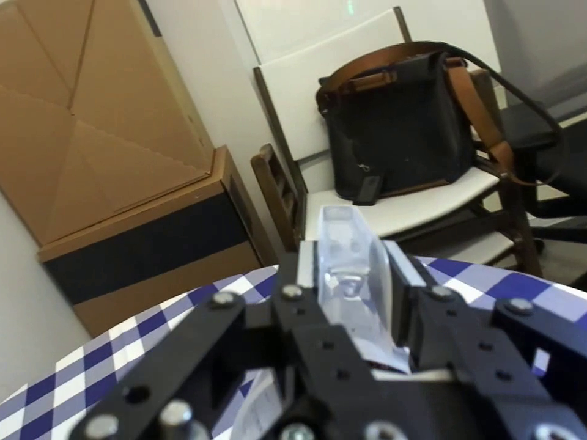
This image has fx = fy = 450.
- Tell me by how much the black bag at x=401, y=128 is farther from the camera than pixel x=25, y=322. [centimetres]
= 16.6
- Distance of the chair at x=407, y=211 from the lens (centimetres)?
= 106.1
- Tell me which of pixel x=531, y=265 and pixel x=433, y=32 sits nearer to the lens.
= pixel x=531, y=265
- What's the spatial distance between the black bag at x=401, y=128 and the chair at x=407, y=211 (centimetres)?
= 23.0
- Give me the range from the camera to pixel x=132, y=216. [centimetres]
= 113.4
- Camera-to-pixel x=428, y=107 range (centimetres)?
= 110.3
